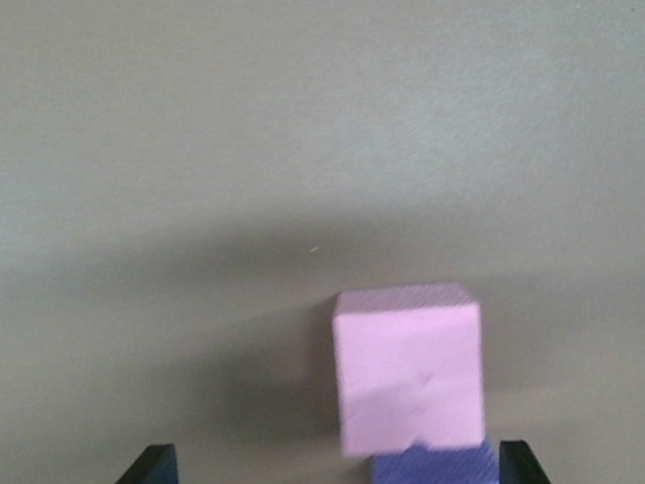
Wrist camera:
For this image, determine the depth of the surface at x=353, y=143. About 27.0 centimeters.
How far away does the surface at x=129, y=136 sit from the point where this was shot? About 27.8 centimeters.
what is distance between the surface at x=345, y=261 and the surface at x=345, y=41 About 10.8 centimeters.
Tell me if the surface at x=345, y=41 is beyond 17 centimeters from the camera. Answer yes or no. Yes.
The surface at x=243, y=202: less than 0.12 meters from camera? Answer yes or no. No.
